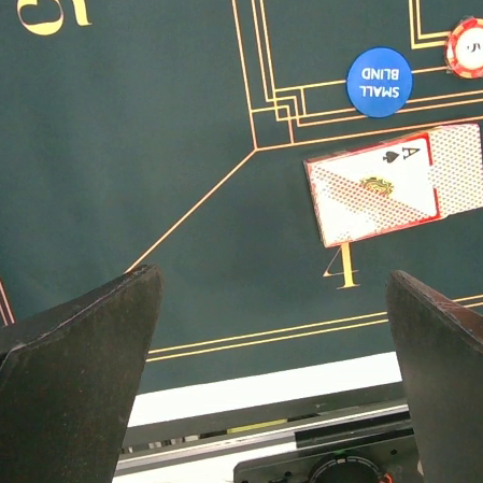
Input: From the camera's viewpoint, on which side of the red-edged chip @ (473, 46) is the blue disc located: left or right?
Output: Left
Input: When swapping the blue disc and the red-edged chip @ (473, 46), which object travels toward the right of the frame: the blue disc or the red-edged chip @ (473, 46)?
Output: The blue disc
